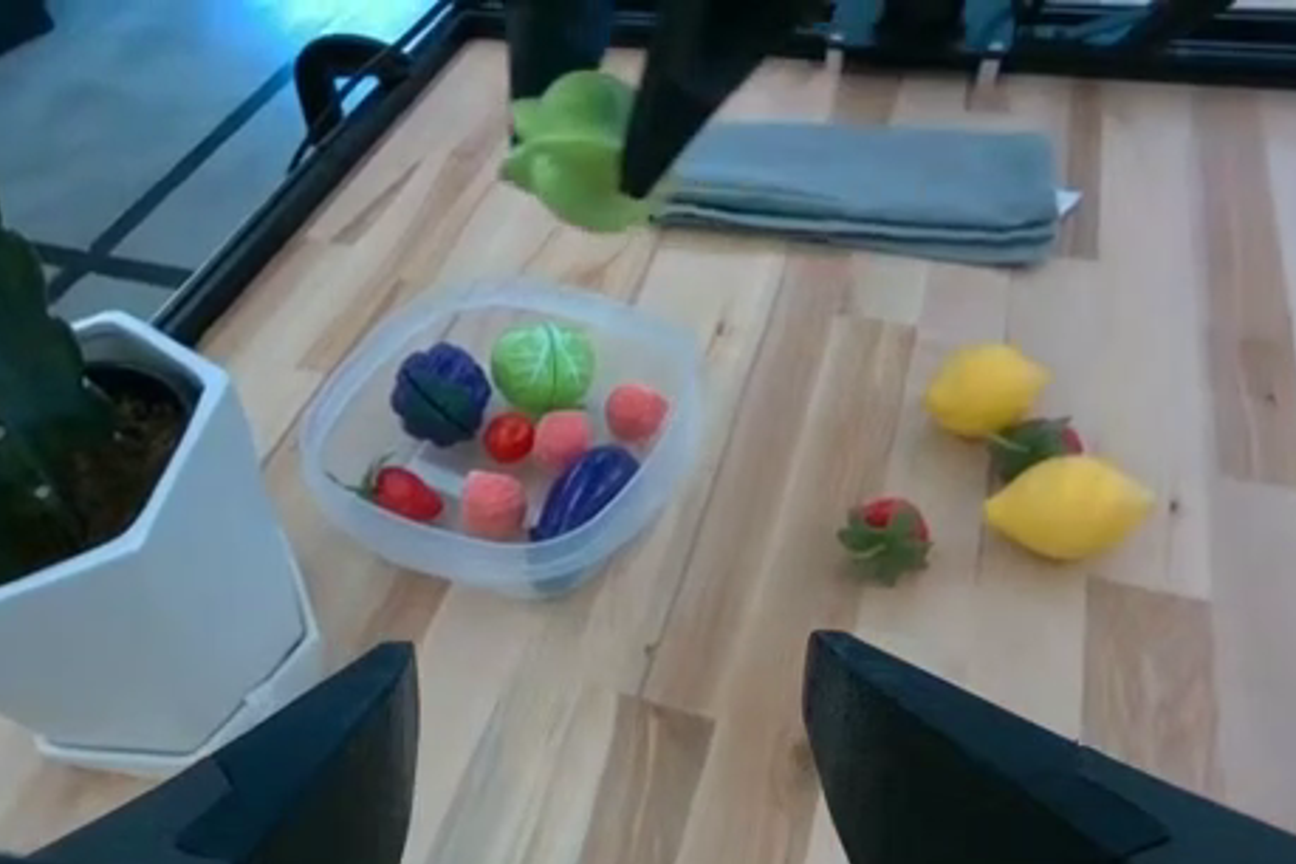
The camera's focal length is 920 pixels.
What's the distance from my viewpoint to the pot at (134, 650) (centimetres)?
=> Approx. 30.5 centimetres.
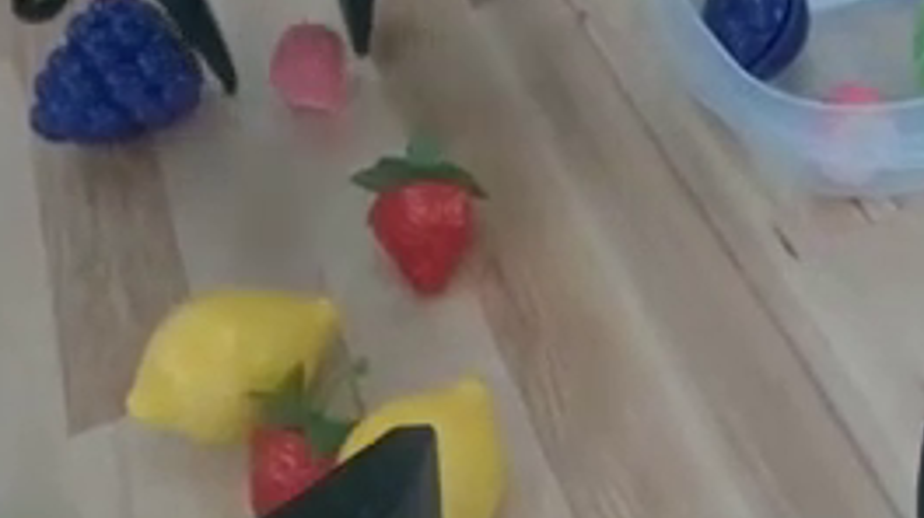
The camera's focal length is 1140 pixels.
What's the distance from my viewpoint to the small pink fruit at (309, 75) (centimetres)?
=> Approx. 41.3 centimetres.
